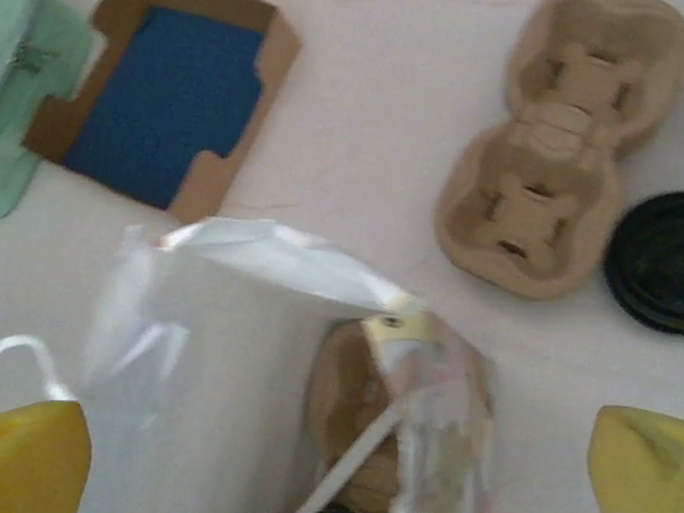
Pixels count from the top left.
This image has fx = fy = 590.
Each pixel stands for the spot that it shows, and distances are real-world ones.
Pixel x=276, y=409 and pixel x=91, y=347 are 17.1 cm apart.
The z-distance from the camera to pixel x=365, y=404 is 43.1 cm.
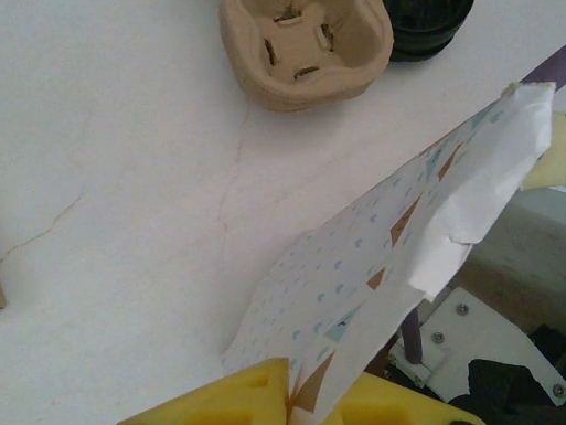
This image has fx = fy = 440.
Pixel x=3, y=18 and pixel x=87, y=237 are 18.1 cm apart.
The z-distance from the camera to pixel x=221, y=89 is 34.5 cm.
